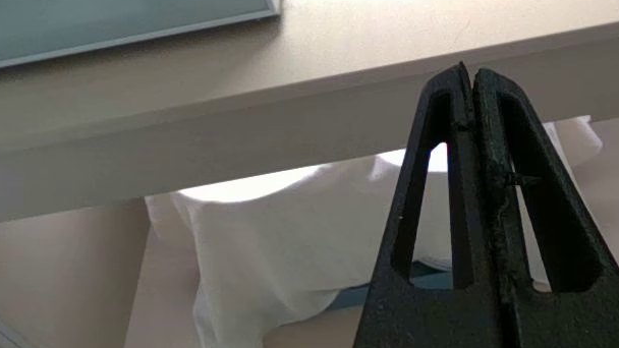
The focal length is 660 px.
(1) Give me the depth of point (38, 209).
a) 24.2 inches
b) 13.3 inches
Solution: a)
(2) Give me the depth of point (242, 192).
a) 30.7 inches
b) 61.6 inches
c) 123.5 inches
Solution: a)
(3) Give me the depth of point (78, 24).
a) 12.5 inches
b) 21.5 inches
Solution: b)
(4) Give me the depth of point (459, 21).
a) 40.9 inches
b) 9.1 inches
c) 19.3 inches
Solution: c)
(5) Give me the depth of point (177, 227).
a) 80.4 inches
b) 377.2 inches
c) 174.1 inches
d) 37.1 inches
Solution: d)
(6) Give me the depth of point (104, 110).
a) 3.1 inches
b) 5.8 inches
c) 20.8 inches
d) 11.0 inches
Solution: c)
